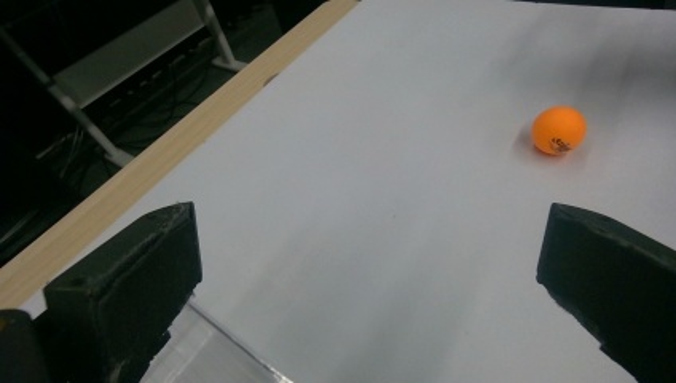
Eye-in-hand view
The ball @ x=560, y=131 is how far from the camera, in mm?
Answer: 280 millimeters
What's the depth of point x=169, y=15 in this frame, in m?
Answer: 1.613 meters
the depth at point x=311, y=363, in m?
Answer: 0.236 meters
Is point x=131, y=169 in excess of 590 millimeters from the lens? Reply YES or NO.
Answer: NO
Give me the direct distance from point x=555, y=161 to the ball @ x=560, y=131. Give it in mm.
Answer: 34 millimeters
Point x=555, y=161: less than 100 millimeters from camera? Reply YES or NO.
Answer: NO
